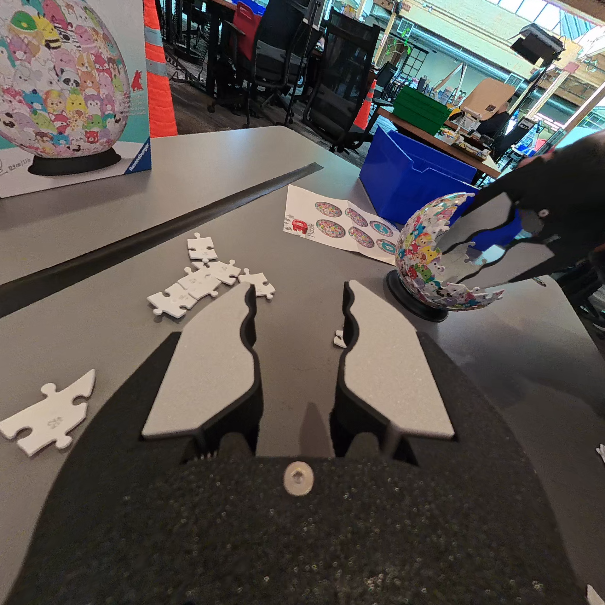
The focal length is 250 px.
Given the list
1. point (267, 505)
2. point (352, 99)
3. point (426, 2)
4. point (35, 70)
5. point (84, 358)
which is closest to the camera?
point (267, 505)

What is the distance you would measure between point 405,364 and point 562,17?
8.394 metres

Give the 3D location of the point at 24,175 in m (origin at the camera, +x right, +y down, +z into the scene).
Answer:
(-0.233, -0.106, 0.212)

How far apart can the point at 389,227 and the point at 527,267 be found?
244 millimetres

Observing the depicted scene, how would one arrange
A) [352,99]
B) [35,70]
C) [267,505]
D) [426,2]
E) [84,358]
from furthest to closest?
[426,2] > [352,99] > [35,70] > [84,358] > [267,505]

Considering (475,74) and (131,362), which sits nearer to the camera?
(131,362)

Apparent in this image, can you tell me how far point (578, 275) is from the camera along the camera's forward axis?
2.316 m

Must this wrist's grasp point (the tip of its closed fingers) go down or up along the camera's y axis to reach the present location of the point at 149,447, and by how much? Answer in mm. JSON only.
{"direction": "down", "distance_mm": 43}

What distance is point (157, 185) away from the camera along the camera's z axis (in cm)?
29.6

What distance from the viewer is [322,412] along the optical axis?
18.4 centimetres

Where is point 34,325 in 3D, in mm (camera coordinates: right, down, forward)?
(-165, 14, 156)

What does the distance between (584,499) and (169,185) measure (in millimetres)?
508

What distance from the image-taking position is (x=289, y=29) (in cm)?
219.8

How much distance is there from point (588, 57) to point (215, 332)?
8500 mm

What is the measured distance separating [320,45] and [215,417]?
4.867m

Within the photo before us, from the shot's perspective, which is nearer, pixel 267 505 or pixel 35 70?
pixel 267 505

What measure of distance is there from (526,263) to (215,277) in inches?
11.40

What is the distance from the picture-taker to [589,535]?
192 mm

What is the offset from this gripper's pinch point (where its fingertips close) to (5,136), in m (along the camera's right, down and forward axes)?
(-0.222, -0.115, 0.048)

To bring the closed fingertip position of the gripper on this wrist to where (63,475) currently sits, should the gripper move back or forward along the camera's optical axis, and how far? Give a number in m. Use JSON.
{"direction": "back", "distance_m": 0.090}

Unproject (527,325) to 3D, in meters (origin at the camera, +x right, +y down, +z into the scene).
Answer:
(0.343, 0.035, 0.387)

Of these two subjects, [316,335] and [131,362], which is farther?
[316,335]

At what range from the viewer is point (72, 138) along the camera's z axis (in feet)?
0.742

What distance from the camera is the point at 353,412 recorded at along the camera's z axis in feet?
0.230

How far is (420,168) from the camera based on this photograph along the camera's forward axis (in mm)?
593

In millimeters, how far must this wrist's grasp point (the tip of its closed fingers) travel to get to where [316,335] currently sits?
96

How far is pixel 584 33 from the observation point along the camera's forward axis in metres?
4.655
